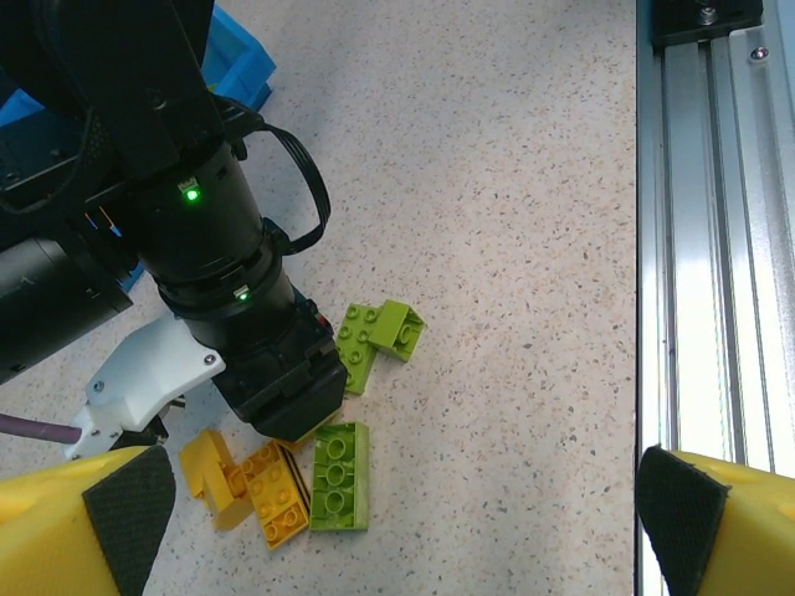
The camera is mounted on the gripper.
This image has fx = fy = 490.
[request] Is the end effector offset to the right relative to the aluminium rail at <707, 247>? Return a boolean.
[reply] False
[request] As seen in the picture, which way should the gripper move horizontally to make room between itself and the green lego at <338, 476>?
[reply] right
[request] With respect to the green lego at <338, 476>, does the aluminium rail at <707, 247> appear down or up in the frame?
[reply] up
